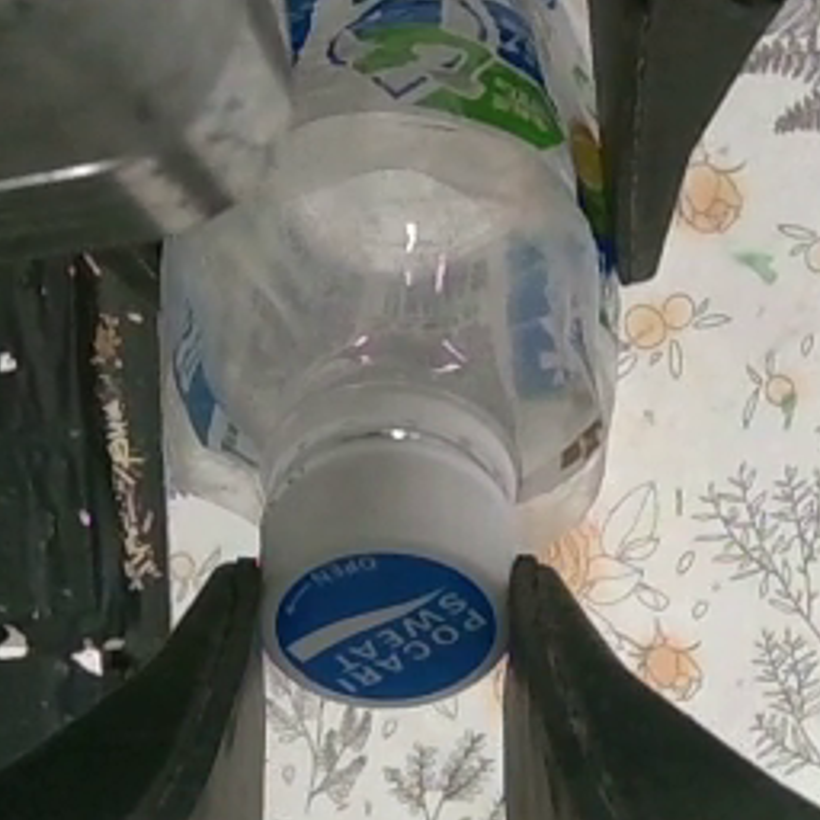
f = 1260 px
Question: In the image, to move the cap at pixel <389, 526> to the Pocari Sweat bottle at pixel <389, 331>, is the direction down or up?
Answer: up

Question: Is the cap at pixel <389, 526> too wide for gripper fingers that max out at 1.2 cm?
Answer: yep

